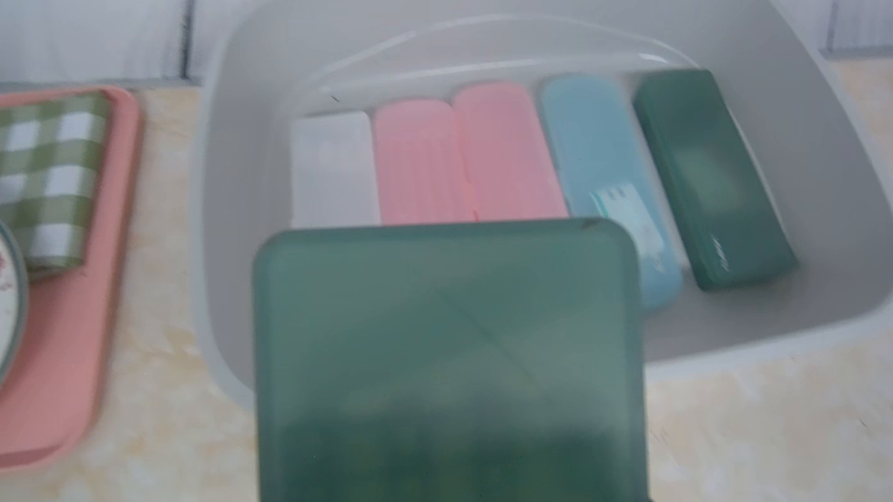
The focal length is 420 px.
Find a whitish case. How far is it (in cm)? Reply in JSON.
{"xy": [333, 173], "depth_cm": 34.8}
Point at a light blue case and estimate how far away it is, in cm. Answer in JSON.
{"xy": [599, 166], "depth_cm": 36.0}
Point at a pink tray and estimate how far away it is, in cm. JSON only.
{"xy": [38, 404], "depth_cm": 29.8}
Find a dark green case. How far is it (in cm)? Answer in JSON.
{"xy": [710, 173], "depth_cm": 35.1}
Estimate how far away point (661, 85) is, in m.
0.382
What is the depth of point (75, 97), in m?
0.368
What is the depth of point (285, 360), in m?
0.067
